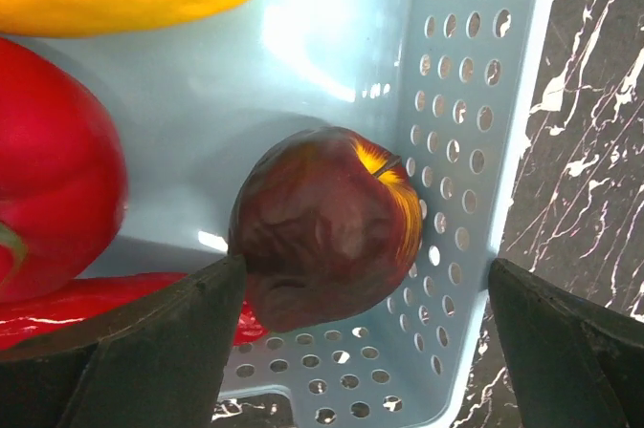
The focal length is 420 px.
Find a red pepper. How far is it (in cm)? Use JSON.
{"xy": [50, 183], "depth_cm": 12.0}
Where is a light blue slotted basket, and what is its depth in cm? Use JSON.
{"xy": [312, 59], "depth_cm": 17.9}
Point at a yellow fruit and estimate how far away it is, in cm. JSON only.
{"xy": [31, 10], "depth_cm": 11.4}
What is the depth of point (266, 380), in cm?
17.8
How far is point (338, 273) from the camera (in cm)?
14.5
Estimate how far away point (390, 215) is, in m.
0.15
